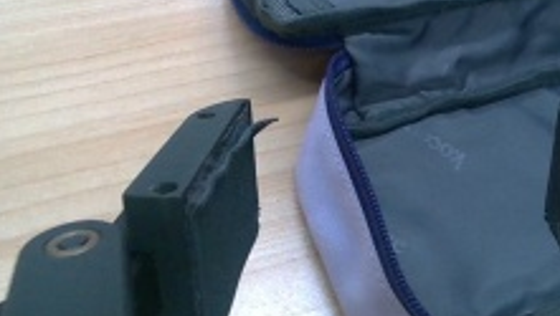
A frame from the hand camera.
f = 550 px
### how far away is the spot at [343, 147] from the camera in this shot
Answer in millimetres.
176

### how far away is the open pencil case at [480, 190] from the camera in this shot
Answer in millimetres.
196

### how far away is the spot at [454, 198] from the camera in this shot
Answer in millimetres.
192

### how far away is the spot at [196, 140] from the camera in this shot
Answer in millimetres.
93

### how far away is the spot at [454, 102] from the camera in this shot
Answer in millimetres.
218

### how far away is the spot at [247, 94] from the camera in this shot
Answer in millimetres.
233

